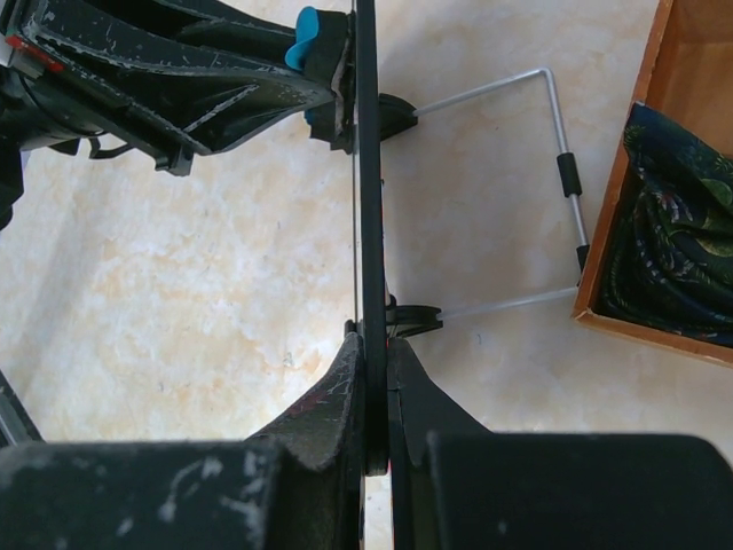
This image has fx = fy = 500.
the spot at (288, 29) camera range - 23.4 centimetres
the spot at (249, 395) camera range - 42.3 centimetres
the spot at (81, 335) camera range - 60.4 centimetres
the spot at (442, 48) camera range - 37.0 centimetres
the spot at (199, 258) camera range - 49.7 centimetres
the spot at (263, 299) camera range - 43.3 centimetres
